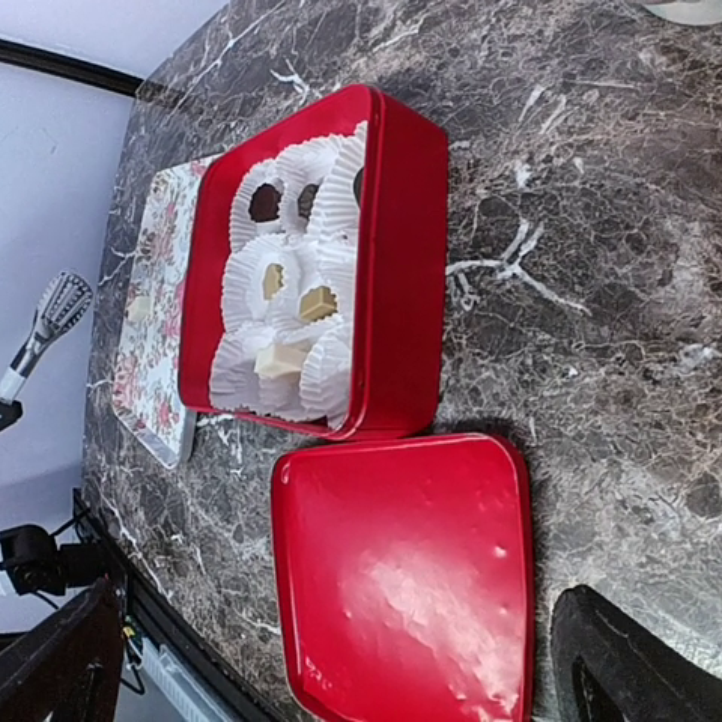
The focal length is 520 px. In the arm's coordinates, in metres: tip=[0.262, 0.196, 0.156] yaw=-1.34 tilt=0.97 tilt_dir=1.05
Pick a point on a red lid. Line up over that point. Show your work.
Red lid: pixel (400, 537)
Going straight down, the gripper lands at: (593, 519)
Error right in the picture ≈ -0.109 m
Error up in the picture ≈ -0.017 m
Picture right, in the arm's axes = (cos(yaw), sin(yaw)) = (cos(-1.34), sin(-1.34)) = (0.229, -0.973)
Picture up, in the arm's axes = (-sin(yaw), cos(yaw)) = (0.973, 0.229)
Move = error right × picture right + error up × picture up = -0.109 × (0.229, -0.973) + (-0.017) × (0.973, 0.229) = (-0.042, 0.102) m
Goal = tip + move = (0.262, 0.196) + (-0.042, 0.102) = (0.220, 0.298) m
Distance to move = √((-0.042)² + 0.102²) = 0.110 m
Lined up before the move (within 0.02 m)? 0.110 ≥ 0.02, so no
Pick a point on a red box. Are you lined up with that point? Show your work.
Red box: pixel (400, 277)
Going straight down, the gripper lands at: (593, 519)
Error right in the picture ≈ -0.075 m
Error up in the picture ≈ 0.113 m
Picture right, in the arm's axes = (cos(yaw), sin(yaw)) = (cos(-1.34), sin(-1.34)) = (0.229, -0.973)
Picture up, in the arm's axes = (-sin(yaw), cos(yaw)) = (0.973, 0.229)
Move = error right × picture right + error up × picture up = -0.075 × (0.229, -0.973) + 0.113 × (0.973, 0.229) = (0.093, 0.099) m
Goal = tip + move = (0.262, 0.196) + (0.093, 0.099) = (0.355, 0.295) m
Distance to move = √(0.093² + 0.099²) = 0.136 m
Lined up (within 0.02 m)? 0.136 ≥ 0.02, so no
